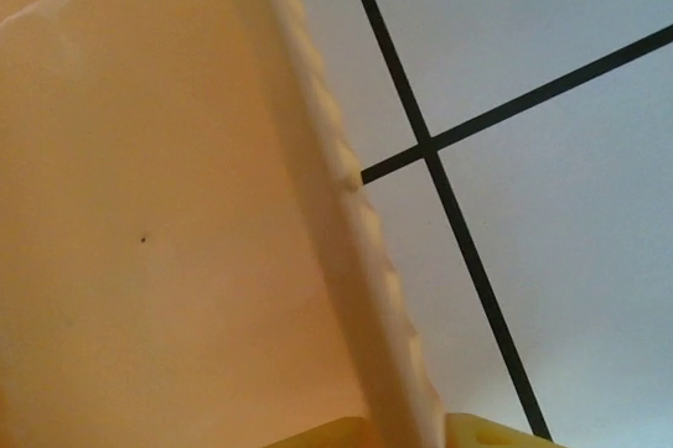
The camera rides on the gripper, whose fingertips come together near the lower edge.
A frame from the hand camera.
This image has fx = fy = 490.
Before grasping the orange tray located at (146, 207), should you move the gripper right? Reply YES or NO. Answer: NO
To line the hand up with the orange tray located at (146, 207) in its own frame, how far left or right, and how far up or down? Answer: The gripper should go 7.7 centimeters to the left and 2.2 centimeters up.
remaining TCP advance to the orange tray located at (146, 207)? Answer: 7.0 centimeters or so.
